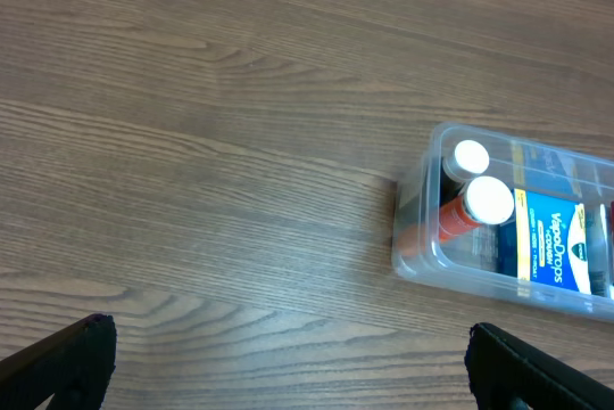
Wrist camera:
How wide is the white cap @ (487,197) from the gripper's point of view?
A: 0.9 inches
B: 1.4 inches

B

